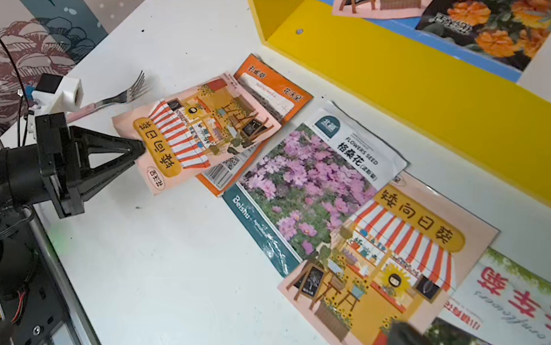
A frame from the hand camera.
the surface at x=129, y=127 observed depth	417 mm
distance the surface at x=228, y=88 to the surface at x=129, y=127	139 mm
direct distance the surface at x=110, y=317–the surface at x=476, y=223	389 mm
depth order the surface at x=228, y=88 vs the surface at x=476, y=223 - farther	the surface at x=228, y=88
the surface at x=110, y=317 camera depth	436 mm
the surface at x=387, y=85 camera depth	481 mm
